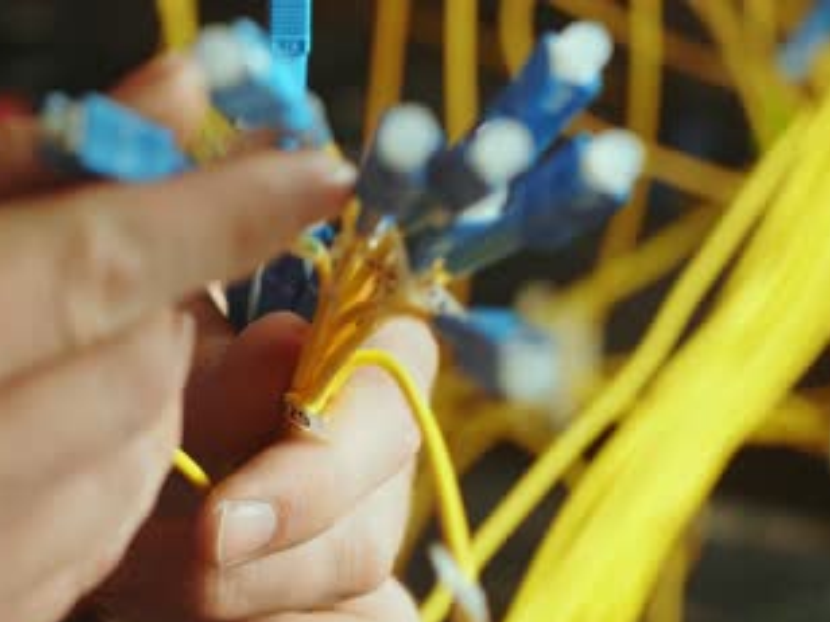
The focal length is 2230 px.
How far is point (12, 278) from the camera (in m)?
0.349
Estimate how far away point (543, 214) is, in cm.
36.8
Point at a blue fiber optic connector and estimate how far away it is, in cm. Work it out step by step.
Location: (545, 205)
Opposite edges: (416, 267), (642, 149)
Size in pixels = sqrt((642 - 416)^2 + (267 - 149)^2) = 255 px
Real size ≈ 4.2 cm
Depth = focal length * real size / size in pixels = 2230 * 4.2 / 255 = 36.7 cm
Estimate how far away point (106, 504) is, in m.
0.386
